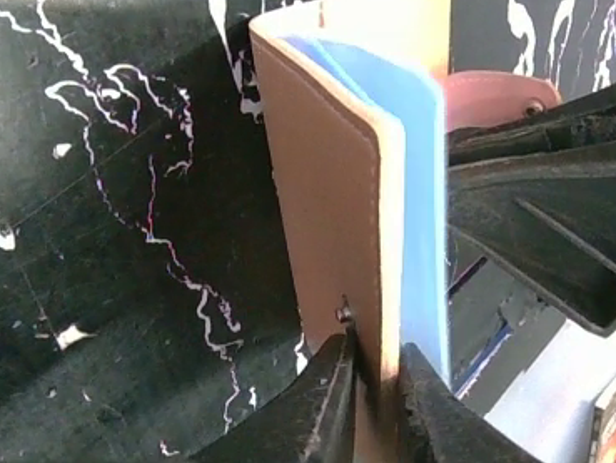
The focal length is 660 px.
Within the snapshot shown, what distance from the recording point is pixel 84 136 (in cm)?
14.1

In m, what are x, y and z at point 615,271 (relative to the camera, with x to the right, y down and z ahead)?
(0.093, 0.012, 0.189)

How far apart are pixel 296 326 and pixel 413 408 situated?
0.118 meters

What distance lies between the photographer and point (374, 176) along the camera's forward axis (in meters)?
0.107

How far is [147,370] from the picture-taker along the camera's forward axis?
174 millimetres

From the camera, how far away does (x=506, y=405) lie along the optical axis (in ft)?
1.372

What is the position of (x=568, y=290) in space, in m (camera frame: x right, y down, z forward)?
(0.084, 0.019, 0.204)

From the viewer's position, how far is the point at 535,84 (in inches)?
9.16

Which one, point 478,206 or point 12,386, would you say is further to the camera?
point 478,206

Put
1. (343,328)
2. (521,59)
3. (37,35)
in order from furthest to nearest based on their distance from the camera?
(521,59), (343,328), (37,35)

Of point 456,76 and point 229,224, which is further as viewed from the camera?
point 456,76

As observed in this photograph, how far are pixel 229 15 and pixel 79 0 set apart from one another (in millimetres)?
37

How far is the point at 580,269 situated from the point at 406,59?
87 mm

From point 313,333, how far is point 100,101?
8.3 cm

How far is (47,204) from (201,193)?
3.9cm

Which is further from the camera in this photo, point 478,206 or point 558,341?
point 558,341

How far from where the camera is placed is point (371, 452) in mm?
146

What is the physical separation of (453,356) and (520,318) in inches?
2.94

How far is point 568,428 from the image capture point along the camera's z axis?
1.931 feet

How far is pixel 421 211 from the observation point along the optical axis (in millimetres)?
129

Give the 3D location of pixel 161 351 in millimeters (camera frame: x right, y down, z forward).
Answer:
(-38, 32, 175)

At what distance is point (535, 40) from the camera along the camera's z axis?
0.922 feet

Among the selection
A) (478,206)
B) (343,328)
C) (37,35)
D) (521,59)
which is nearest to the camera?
(37,35)
